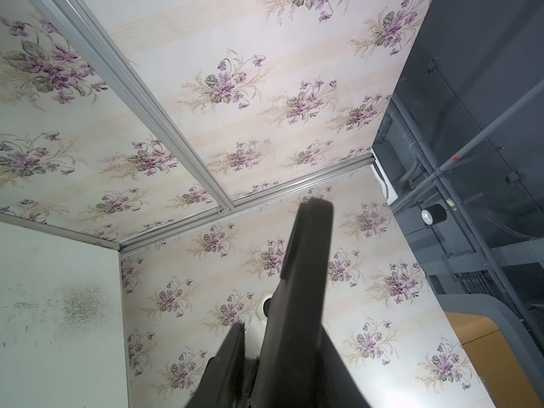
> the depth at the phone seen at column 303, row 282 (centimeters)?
Roughly 7.7 cm.
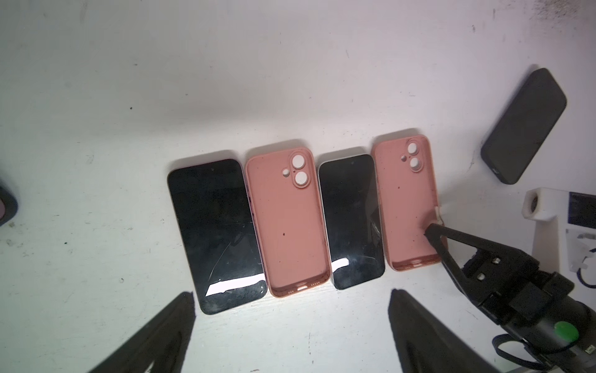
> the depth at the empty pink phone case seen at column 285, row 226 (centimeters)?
Roughly 23.7 cm.
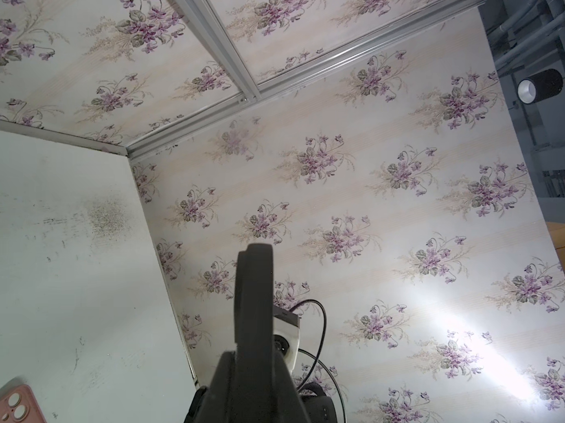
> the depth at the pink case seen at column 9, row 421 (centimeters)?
Roughly 31.8 cm.
